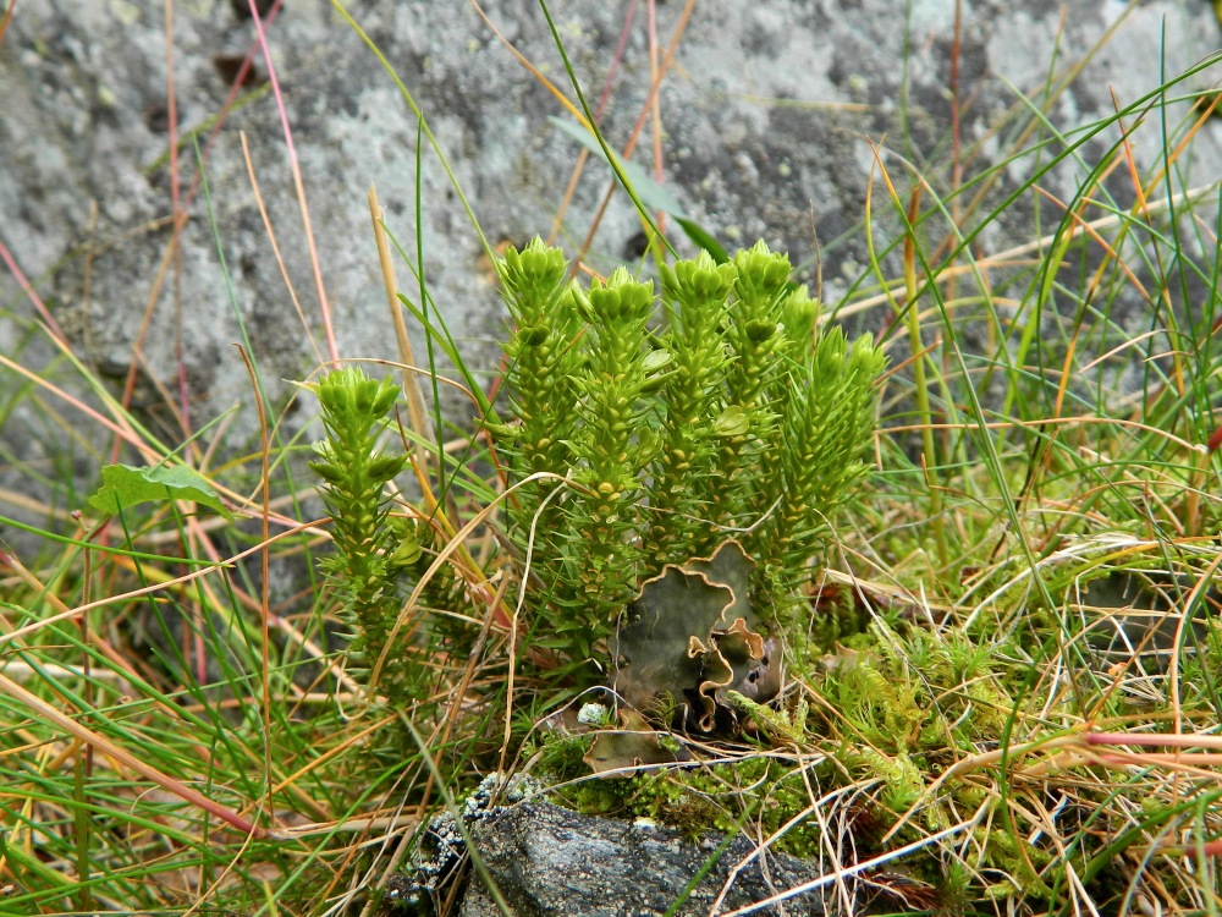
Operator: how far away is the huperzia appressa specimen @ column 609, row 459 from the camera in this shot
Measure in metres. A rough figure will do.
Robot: 0.26
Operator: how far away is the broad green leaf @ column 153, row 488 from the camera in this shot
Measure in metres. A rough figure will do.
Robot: 0.30
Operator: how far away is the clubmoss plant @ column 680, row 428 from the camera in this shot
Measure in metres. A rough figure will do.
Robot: 0.27
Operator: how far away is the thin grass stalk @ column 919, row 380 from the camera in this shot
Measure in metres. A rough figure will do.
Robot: 0.35
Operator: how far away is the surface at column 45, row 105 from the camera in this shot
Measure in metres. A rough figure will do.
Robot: 0.43
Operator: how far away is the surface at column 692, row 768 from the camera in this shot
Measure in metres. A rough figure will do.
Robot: 0.27
